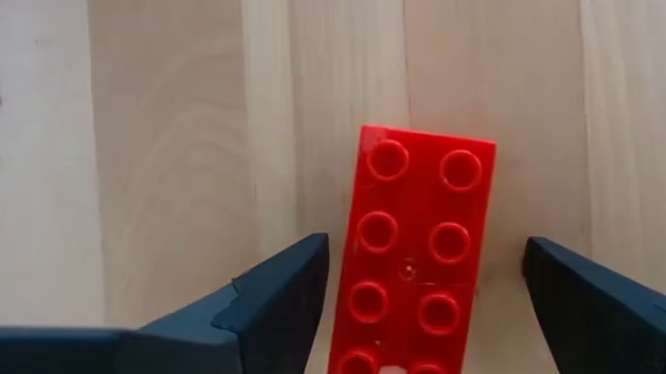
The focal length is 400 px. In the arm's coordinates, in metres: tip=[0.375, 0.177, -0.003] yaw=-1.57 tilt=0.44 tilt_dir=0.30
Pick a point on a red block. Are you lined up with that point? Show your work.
Red block: at (418, 271)
Where the gripper would land: (429, 252)
Offset right in the picture ~ -0.002 m
Offset up in the picture ~ -0.003 m
Picture right, in the arm's axes = (cos(yaw), sin(yaw)) = (cos(-1.57), sin(-1.57)) = (0.001, -1.000)
Picture up, in the arm's axes = (-sin(yaw), cos(yaw)) = (1.000, 0.001)
Move = offset right * picture right + offset up * picture up = -0.002 * (0.001, -1.000) + (-0.003) * (1.000, 0.001) = (-0.003, 0.002) m
Goal = tip + move = (0.375, 0.177) + (-0.003, 0.002) = (0.372, 0.179) m
Distance to move = sqrt((-0.003)**2 + 0.002**2) = 0.004 m
Lined up (within 0.02 m)? 0.004 < 0.02, so yes
